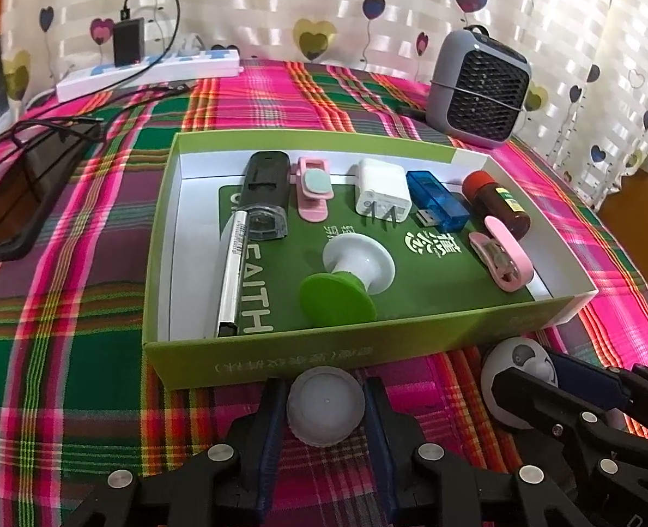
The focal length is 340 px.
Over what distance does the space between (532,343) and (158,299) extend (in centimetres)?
16.6

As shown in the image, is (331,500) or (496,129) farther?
(496,129)

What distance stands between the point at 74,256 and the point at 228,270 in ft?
0.325

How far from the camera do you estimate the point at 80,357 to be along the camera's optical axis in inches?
4.42

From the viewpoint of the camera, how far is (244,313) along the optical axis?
140mm

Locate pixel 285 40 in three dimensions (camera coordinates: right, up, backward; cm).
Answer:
(-5.9, 35.5, -44.5)

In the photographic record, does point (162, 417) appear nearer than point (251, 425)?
No

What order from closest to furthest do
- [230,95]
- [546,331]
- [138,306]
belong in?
[138,306]
[546,331]
[230,95]

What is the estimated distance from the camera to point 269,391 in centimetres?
10.3

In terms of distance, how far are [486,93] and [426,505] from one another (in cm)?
37.3

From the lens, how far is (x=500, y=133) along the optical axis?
33.2cm

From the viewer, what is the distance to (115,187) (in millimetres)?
189

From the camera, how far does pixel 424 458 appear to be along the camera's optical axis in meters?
0.068

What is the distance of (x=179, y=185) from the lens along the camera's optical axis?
0.618ft

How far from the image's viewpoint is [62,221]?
163mm

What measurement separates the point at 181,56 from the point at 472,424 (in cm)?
49.5

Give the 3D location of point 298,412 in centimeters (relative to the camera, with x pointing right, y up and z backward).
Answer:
(-0.9, -5.0, -10.5)

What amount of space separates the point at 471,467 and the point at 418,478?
0.014 meters

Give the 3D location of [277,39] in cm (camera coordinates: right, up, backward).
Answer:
(-7.1, 35.6, -44.2)

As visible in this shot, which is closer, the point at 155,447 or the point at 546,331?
the point at 155,447

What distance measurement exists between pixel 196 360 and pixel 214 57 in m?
0.418

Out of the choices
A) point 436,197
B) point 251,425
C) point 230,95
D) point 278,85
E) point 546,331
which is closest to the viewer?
point 251,425

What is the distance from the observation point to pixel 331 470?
10.5 centimetres
